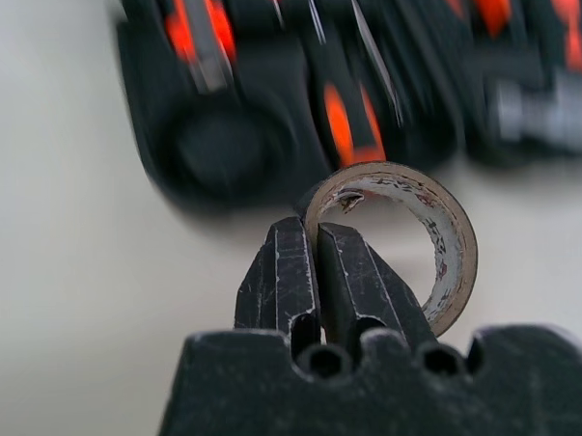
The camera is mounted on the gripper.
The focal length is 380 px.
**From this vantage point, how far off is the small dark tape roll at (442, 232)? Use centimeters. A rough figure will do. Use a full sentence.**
The depth of the small dark tape roll at (442, 232) is 12 centimeters.

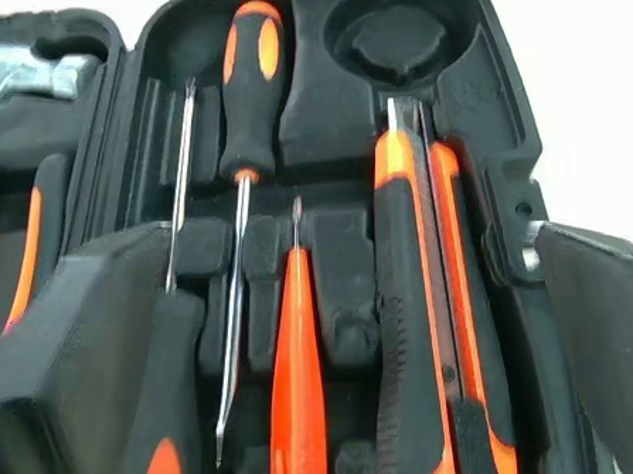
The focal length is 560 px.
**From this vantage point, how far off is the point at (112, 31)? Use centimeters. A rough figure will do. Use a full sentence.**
The depth of the point at (112, 31) is 23 centimeters.

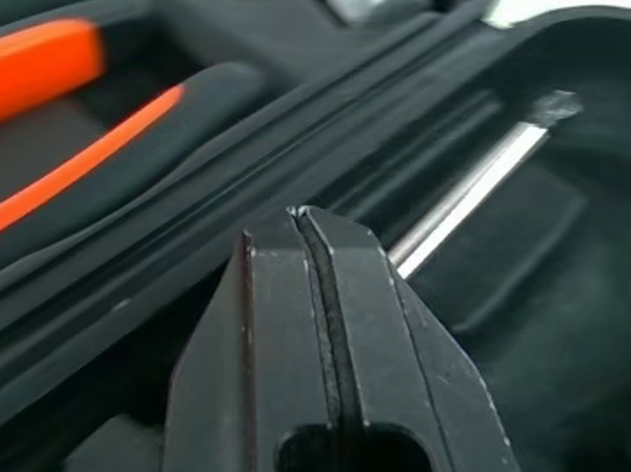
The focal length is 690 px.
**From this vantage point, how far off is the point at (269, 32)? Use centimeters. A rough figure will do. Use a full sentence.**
The depth of the point at (269, 32) is 14 centimeters.

